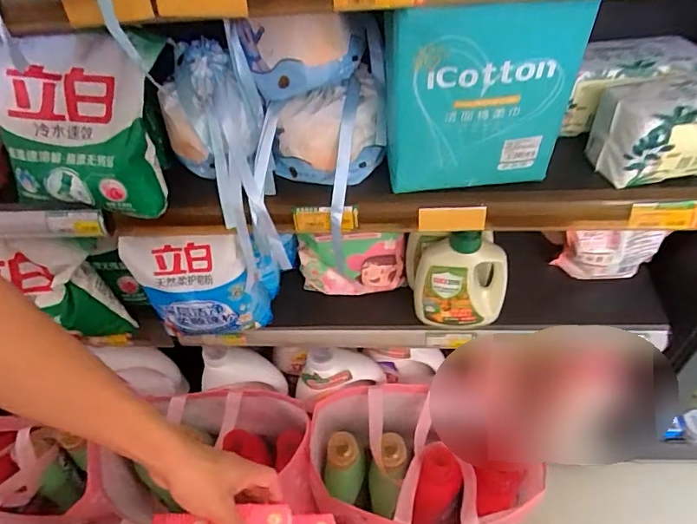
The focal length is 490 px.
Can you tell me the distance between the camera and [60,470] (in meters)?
1.002

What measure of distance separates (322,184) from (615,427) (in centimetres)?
74.3

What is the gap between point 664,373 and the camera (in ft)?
2.876

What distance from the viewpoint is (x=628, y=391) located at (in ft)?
2.993

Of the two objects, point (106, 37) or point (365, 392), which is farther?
point (365, 392)

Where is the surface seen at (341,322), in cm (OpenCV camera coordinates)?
(-1.2, 11.0, 89.2)

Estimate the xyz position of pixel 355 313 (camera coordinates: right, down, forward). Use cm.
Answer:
(1.4, 9.5, 90.5)

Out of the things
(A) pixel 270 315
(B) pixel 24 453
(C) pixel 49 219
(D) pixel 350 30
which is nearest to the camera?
(D) pixel 350 30

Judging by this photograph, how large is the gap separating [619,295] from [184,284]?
74.1cm

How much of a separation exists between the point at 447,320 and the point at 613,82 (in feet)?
1.426

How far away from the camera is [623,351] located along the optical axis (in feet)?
2.931

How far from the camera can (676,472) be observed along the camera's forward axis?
1269 mm

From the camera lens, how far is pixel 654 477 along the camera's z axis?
1298 mm

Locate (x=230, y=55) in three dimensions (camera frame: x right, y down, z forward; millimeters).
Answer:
(-158, -274, 653)

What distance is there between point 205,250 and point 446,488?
604 millimetres

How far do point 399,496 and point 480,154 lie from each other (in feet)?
2.118

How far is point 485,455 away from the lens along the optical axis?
107.1 cm

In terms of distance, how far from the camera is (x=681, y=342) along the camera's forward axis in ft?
2.754

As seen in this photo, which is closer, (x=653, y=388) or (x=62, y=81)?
(x=62, y=81)

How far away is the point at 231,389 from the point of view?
38.71 inches

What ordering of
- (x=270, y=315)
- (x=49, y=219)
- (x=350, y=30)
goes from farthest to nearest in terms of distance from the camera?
(x=270, y=315) → (x=49, y=219) → (x=350, y=30)

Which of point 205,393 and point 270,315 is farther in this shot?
point 205,393

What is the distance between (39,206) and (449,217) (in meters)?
0.572
